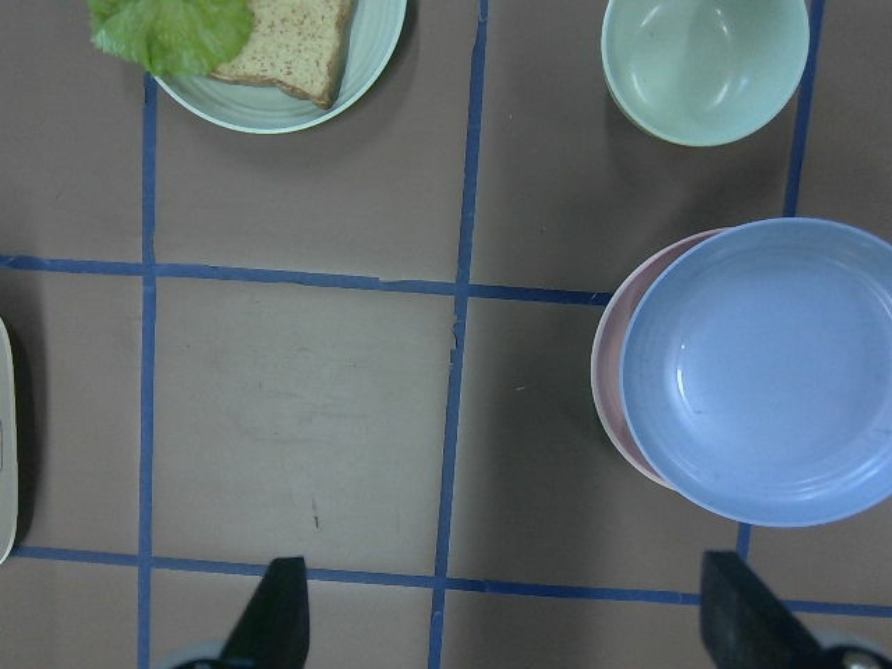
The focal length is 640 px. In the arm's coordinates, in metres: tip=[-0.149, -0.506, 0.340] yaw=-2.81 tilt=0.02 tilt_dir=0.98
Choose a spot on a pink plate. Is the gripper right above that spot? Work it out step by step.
Pink plate: pixel (618, 314)
Going straight down, the gripper lands at: (472, 359)
Error right in the picture ≈ 0.104 m
Error up in the picture ≈ 0.036 m
Picture right, in the arm's axes = (cos(yaw), sin(yaw)) = (cos(-2.81), sin(-2.81)) = (-0.946, -0.326)
Picture up, in the arm's axes = (-sin(yaw), cos(yaw)) = (0.326, -0.946)
Move = error right × picture right + error up × picture up = 0.104 × (-0.946, -0.326) + 0.036 × (0.326, -0.946) = (-0.087, -0.068) m
Goal = tip + move = (-0.149, -0.506) + (-0.087, -0.068) = (-0.236, -0.574) m
Length of the move = √((-0.087)² + (-0.068)²) = 0.110 m
Lined up (within 0.02 m)? 0.110 ≥ 0.02, so no
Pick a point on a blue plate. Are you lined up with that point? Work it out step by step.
Blue plate: pixel (757, 358)
Going straight down, the gripper lands at: (472, 359)
Error right in the picture ≈ 0.184 m
Error up in the picture ≈ 0.011 m
Picture right, in the arm's axes = (cos(yaw), sin(yaw)) = (cos(-2.81), sin(-2.81)) = (-0.946, -0.326)
Picture up, in the arm's axes = (-sin(yaw), cos(yaw)) = (0.326, -0.946)
Move = error right × picture right + error up × picture up = 0.184 × (-0.946, -0.326) + 0.011 × (0.326, -0.946) = (-0.170, -0.070) m
Goal = tip + move = (-0.149, -0.506) + (-0.170, -0.070) = (-0.319, -0.576) m
Length of the move = √((-0.170)² + (-0.070)²) = 0.184 m
Lined up (within 0.02 m)? 0.184 ≥ 0.02, so no
